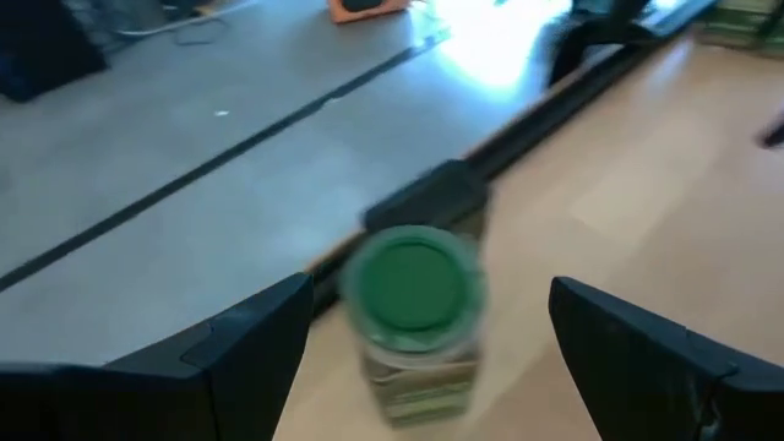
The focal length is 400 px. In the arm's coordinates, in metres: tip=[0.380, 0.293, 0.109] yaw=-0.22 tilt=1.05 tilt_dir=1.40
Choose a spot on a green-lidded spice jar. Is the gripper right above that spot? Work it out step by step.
Green-lidded spice jar: pixel (410, 306)
Spot straight below the gripper: (433, 313)
Offset right in the picture ≈ -0.007 m
Offset up in the picture ≈ 0.003 m
Picture right, in the arm's axes = (cos(yaw), sin(yaw)) = (cos(-0.22), sin(-0.22)) = (0.976, -0.218)
Picture up, in the arm's axes = (-sin(yaw), cos(yaw)) = (0.218, 0.976)
Move = offset right * picture right + offset up * picture up = -0.007 * (0.976, -0.218) + 0.003 * (0.218, 0.976) = (-0.006, 0.004) m
Target = tip + move = (0.380, 0.293) + (-0.006, 0.004) = (0.374, 0.297) m
Length of the move = sqrt((-0.006)^2 + 0.004^2) = 0.007 m
Lined up (within 0.02 m)? 0.007 < 0.02, so yes
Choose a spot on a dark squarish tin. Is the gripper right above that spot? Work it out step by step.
Dark squarish tin: pixel (423, 202)
Spot straight below the gripper: (433, 313)
Offset right in the picture ≈ -0.001 m
Offset up in the picture ≈ 0.065 m
Picture right, in the arm's axes = (cos(yaw), sin(yaw)) = (cos(-0.22), sin(-0.22)) = (0.976, -0.218)
Picture up, in the arm's axes = (-sin(yaw), cos(yaw)) = (0.218, 0.976)
Move = offset right * picture right + offset up * picture up = -0.001 * (0.976, -0.218) + 0.065 * (0.218, 0.976) = (0.013, 0.064) m
Target = tip + move = (0.380, 0.293) + (0.013, 0.064) = (0.393, 0.357) m
Length of the move = sqrt(0.013^2 + 0.064^2) = 0.065 m
Lined up (within 0.02 m)? 0.065 >= 0.02, so no
